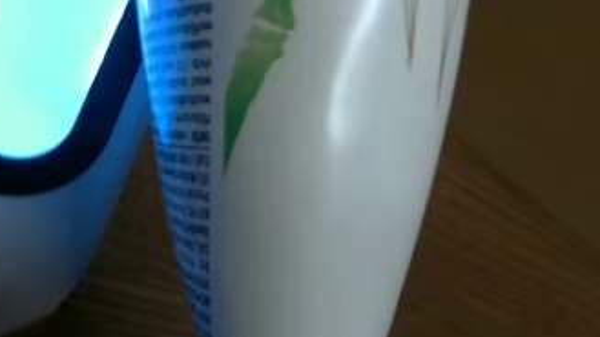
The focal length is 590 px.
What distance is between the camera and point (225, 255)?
0.208 feet

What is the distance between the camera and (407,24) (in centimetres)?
6.0

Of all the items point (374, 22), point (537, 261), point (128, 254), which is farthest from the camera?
point (537, 261)

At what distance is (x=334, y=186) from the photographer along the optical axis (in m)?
0.060

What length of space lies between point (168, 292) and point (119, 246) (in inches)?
0.90

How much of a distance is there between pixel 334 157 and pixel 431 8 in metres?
0.019

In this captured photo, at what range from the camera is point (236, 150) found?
6.1 cm

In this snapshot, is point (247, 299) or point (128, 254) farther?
point (128, 254)

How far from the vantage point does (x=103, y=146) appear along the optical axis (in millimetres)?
117

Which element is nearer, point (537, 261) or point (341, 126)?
point (341, 126)

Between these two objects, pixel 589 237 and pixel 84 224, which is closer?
pixel 84 224

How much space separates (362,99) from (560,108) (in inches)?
10.30

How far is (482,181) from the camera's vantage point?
346 mm

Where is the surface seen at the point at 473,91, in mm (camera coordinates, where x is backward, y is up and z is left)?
(-292, 38, -85)

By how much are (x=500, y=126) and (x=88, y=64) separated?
0.245 m

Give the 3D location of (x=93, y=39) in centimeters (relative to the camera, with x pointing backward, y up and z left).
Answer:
(-11.8, 2.6, 4.2)

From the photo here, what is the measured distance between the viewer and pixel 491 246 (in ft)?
1.117

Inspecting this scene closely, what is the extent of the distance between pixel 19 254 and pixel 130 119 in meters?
0.034

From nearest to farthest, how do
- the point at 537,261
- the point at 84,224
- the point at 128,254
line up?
the point at 84,224
the point at 128,254
the point at 537,261

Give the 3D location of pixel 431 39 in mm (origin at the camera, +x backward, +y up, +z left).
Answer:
(-63, 14, -14)

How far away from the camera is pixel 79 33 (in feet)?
0.384

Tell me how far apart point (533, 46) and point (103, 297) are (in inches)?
7.89

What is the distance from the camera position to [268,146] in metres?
0.060
